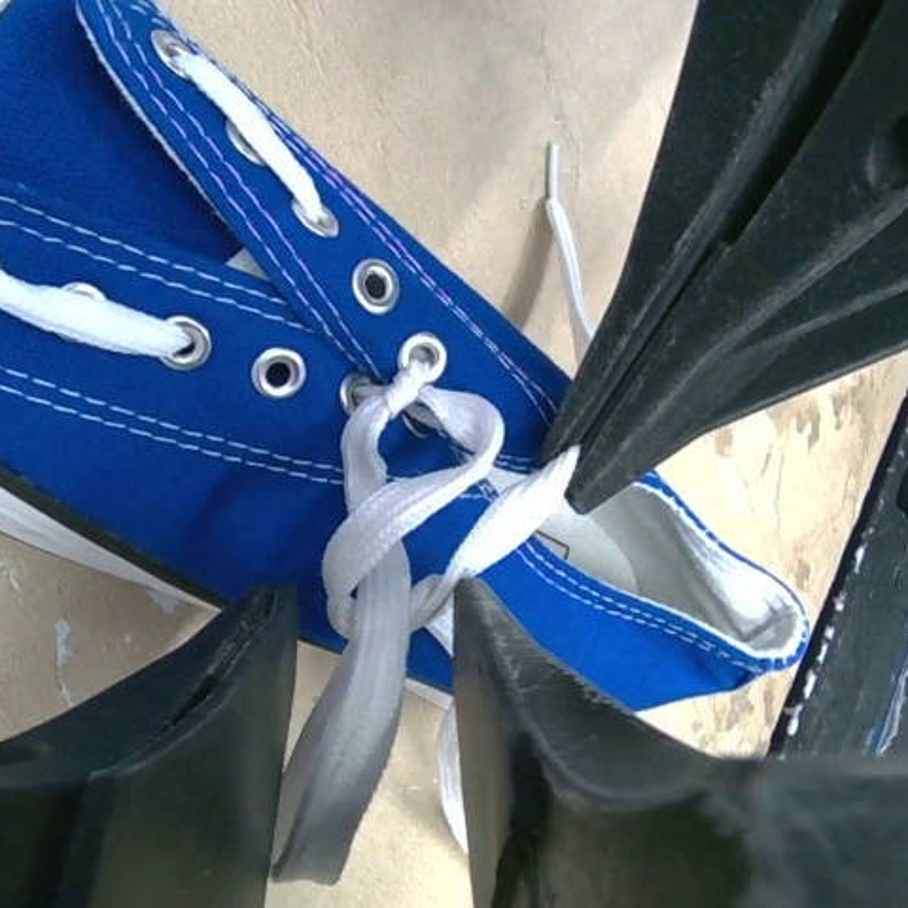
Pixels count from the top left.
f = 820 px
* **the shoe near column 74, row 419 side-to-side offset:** Left 4.7 cm.
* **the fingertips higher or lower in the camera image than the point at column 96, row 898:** Higher.
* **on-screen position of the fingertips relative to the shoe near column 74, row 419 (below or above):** Below.
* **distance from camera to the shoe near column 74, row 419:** 13.1 cm.
